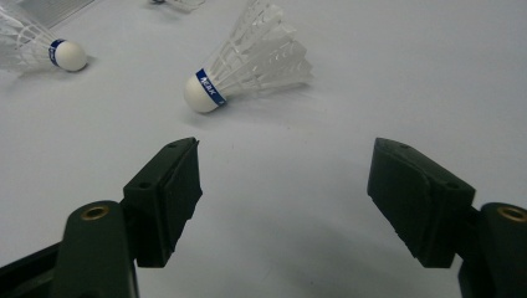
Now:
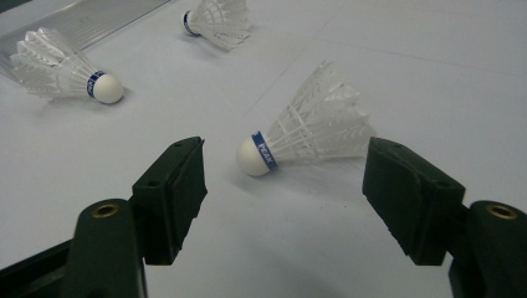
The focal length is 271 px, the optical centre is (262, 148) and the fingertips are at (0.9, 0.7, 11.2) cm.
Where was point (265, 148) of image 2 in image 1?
[206, 80]
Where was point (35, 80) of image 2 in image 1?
out of view
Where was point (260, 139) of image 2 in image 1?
[202, 74]
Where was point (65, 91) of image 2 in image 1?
[29, 62]
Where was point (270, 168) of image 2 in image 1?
[217, 102]
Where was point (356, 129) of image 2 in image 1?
[285, 48]
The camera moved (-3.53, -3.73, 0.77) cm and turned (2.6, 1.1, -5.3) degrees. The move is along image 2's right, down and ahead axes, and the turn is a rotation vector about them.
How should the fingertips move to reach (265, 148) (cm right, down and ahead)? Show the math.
Match in image 1: (206, 80)
Lens distortion: small
Corrected for the turn = (206, 80) rotated by (-2.6, -1.1, 5.3) degrees = (207, 88)
Parallax in y = 88 − 148 = -60 px
Pixels from centre = 88 − 148 = -60 px
Depth = (focal length × move down − pixels from centre × move ahead) / parallax = (271 × (-3.73) − (-60) × 0.77) / (-60) = (-1010.83 − (-46.2)) / (-60) = -964.63 / (-60) = 16.1 cm
Right of the camera = (x − centre x) × depth / focal length = (265 − 262) × 16.1 / 271 = 0.2 cm
Down from the camera = (y − centre y) × depth / focal length = (148 − 148) × 16.1 / 271 = 0.0 cm
Offset = (right, down, depth) − fingertips = (0.2, 0.0, 16.1) − (0.9, 0.7, 11.2) = (-0.7, -0.7, 4.9) cm
Would the fingertips close on that exact spot? no
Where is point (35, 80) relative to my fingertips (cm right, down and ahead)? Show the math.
Match in image 1: out of view, so can't triangulate
Depth by eye ≈ 23.0 cm
Right of the camera ≈ -19.5 cm
Down from the camera ≈ -5.9 cm
Offset = (right, down, depth) − fingertips = (-19.5, -5.9, 23.0) − (0.9, 0.7, 11.2) = (-20.4, -6.6, 11.8) cm
Would the fingertips close on that exact spot? no
